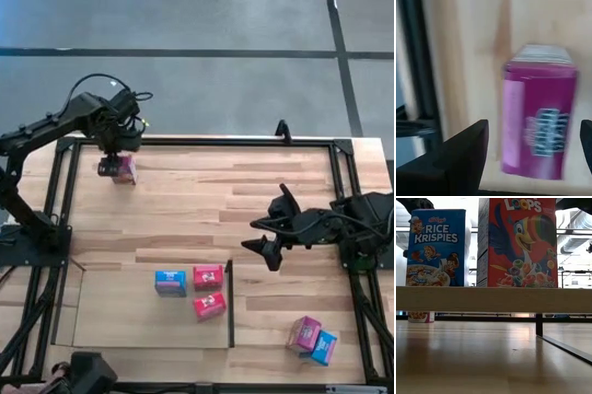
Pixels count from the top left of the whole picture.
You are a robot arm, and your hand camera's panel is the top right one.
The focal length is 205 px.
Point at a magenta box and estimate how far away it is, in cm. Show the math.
Pixel: (540, 124)
Endpoints: (503, 108), (571, 114)
Size in pixels = √((571 - 503)² + (114 - 108)²) = 68 px
Real size ≈ 3.7 cm
Distance = focal length · real size / size in pixels = 205 · 3.7 / 68 = 11.2 cm
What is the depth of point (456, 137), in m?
0.081
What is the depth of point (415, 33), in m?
0.218
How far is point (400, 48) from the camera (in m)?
0.229
